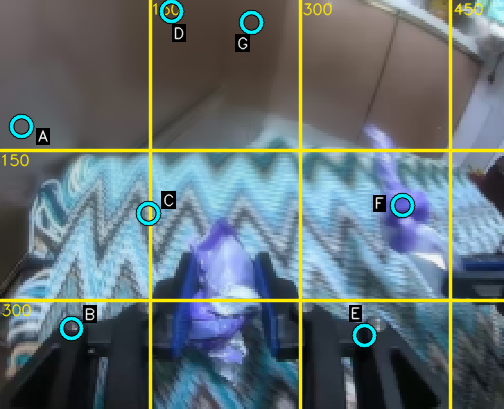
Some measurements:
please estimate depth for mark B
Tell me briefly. 5.7cm or so.
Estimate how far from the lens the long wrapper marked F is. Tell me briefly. About 12.2cm.
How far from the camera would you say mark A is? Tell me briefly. Roughly 11.9cm from the viewpoint.
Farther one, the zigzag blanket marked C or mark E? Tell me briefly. It would be the zigzag blanket marked C.
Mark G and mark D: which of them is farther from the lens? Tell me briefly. Looks like mark G.
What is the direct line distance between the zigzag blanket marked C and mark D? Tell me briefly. About 25.6cm apart.
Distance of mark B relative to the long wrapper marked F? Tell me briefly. Roughly 16.1cm.
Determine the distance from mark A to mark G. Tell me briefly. Best guess: 57.1cm.
